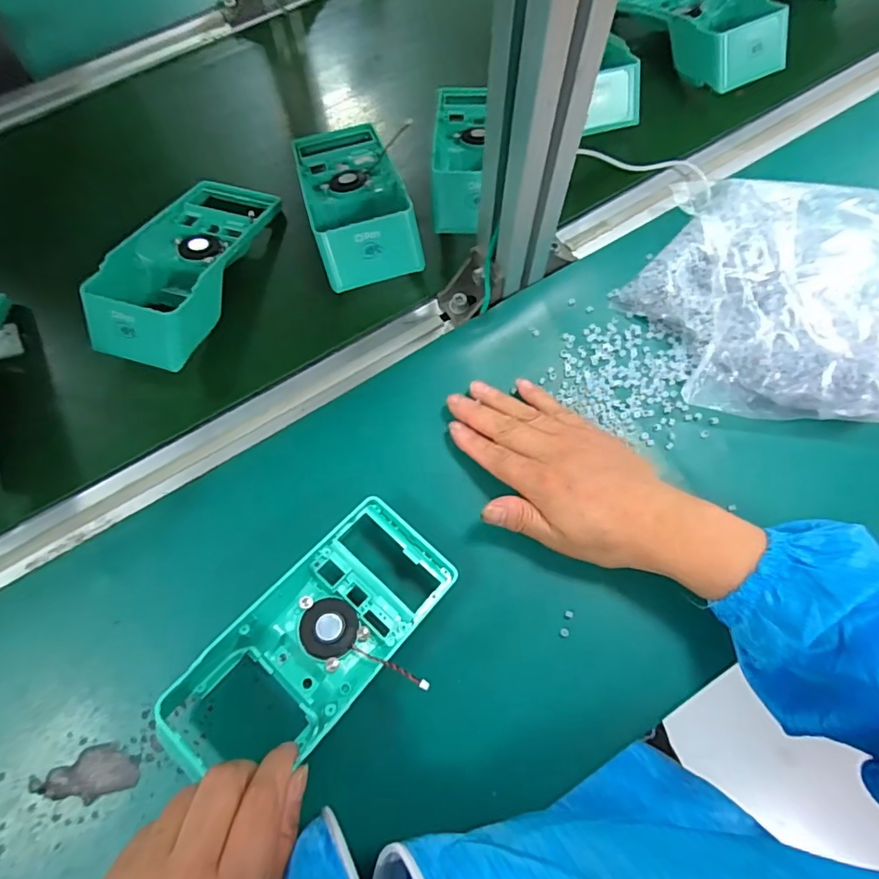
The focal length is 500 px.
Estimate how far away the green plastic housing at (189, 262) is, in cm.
40.6
